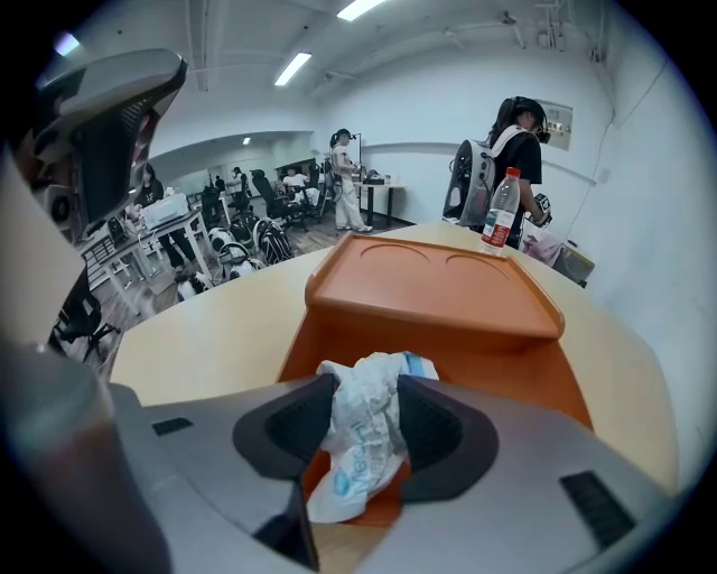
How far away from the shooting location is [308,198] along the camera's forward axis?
2.762 metres

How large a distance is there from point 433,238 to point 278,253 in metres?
1.761

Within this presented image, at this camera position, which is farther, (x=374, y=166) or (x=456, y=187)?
(x=374, y=166)

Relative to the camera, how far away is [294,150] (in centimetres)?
469.1

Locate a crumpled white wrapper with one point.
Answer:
[362, 432]

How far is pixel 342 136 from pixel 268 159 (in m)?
5.786

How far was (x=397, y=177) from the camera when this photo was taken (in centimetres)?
272.2

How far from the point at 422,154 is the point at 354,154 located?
1.527m

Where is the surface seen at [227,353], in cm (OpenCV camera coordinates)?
(-19.0, 8.9, 19.4)

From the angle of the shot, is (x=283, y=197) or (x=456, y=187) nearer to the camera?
(x=456, y=187)

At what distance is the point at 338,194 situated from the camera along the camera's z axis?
248.3 centimetres

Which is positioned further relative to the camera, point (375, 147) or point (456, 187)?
point (375, 147)

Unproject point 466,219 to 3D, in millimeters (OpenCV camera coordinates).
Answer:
(503, -348, 707)

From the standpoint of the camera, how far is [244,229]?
2.125 metres

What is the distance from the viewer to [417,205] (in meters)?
2.869

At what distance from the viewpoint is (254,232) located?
190.8 cm

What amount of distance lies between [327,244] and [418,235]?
7.122ft

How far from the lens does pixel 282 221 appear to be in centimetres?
283.8
